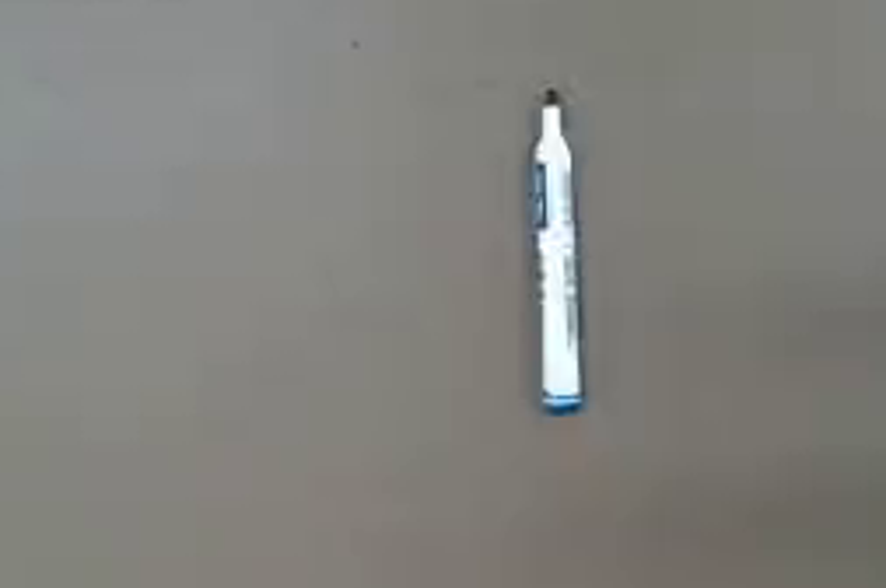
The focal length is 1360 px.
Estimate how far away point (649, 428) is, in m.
0.595
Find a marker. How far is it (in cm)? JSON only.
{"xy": [548, 159], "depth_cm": 57.4}
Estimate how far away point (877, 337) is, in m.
0.583
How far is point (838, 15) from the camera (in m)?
0.563
